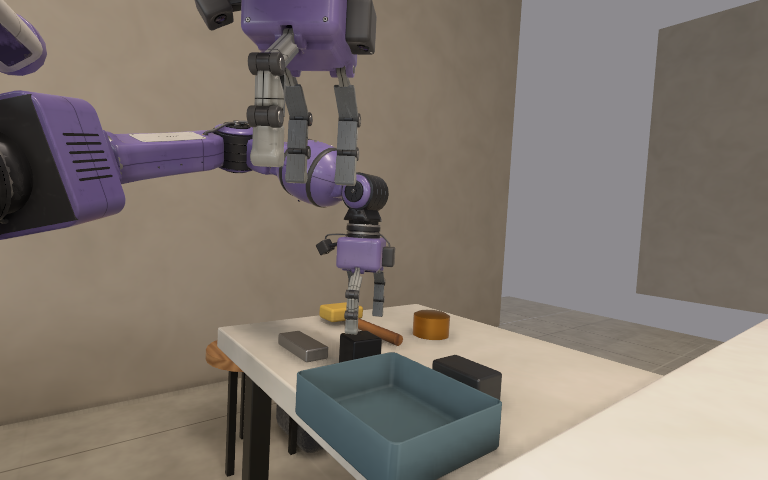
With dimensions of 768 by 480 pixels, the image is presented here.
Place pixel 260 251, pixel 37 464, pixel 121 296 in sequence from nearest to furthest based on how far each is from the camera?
pixel 37 464 → pixel 121 296 → pixel 260 251

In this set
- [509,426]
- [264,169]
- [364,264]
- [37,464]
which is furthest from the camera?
[37,464]

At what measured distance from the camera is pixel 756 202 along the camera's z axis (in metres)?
5.975

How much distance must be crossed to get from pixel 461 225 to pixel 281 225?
5.948ft

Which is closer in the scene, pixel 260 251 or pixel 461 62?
pixel 260 251

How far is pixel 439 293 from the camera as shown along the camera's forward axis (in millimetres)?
3724

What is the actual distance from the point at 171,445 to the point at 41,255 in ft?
3.665

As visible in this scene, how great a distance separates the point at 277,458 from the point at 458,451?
161.5 cm

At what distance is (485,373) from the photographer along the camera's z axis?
62.6 cm

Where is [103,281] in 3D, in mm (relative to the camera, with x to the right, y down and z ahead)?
(-1479, 219, 2133)

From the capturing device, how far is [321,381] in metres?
0.591

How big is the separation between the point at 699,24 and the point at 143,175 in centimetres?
870.5

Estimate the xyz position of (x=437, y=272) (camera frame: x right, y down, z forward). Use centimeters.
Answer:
(48.8, 29.6, 368.7)

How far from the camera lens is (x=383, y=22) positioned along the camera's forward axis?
10.218 ft

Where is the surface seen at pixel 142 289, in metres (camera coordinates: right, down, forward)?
(-1.341, 0.275, 2.246)

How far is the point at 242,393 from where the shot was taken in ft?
6.259

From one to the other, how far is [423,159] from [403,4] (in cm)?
122.5

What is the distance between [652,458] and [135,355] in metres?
2.494

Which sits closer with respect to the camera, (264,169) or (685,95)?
(264,169)

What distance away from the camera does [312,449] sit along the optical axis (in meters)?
1.808

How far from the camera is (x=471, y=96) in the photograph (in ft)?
12.449

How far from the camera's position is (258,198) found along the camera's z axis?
2.613m

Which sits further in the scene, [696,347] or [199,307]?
[696,347]
